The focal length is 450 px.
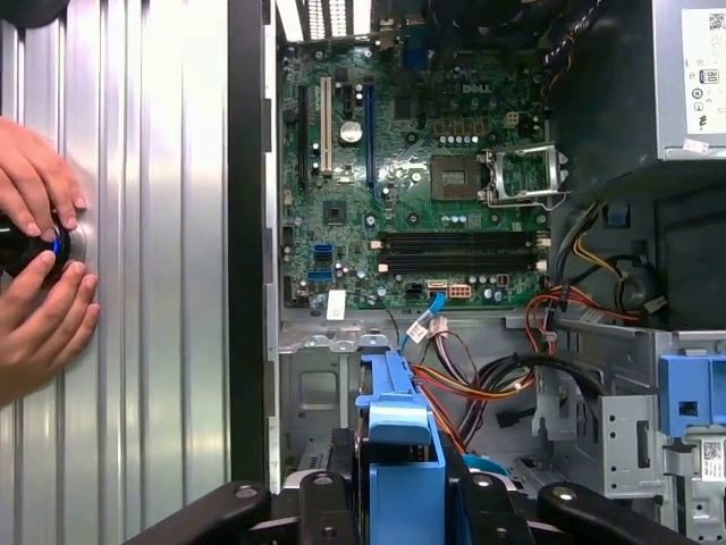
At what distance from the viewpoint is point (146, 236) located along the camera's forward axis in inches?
16.79

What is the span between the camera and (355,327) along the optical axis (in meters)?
0.406

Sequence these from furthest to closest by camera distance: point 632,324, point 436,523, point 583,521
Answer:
point 632,324, point 436,523, point 583,521

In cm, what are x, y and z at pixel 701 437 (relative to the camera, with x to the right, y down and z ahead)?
(20.0, 9.4, 26.2)

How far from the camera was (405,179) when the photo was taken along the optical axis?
1.351 feet

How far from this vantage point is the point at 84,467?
419 mm

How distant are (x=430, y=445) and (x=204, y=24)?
45.6 centimetres

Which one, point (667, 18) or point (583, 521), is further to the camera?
point (667, 18)

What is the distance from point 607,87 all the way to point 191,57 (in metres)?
0.369

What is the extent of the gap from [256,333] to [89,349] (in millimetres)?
266

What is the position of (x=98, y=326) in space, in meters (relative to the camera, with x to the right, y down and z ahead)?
(-0.252, 0.046, 0.423)

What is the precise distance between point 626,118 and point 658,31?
2.06 inches

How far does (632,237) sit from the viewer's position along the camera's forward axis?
1.387 ft

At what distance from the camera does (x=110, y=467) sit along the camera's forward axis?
0.419m

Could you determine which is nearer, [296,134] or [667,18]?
[667,18]

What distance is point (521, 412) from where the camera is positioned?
41.8cm

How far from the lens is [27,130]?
41.0 centimetres
